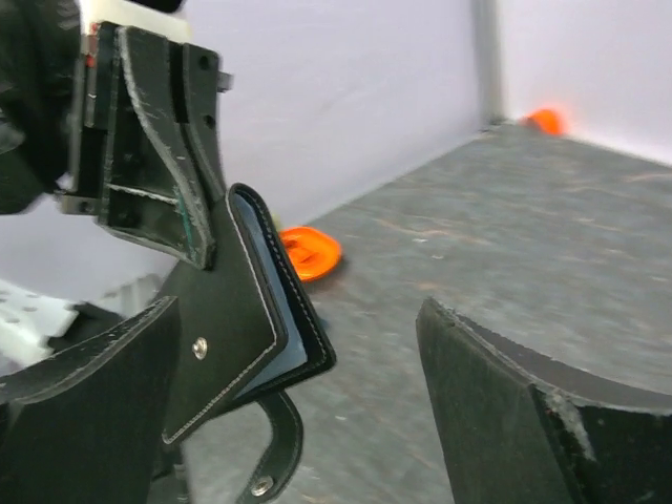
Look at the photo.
* **estimated depth of the spot at pixel (338, 38):** 73.5 centimeters
* **estimated depth of the spot at pixel (194, 140):** 20.9 centimeters
* **estimated depth of the spot at pixel (8, 184):** 29.0 centimeters
* **estimated depth of the spot at pixel (9, 261):** 66.9 centimeters
* **estimated depth of the spot at pixel (562, 97):** 77.2 centimeters
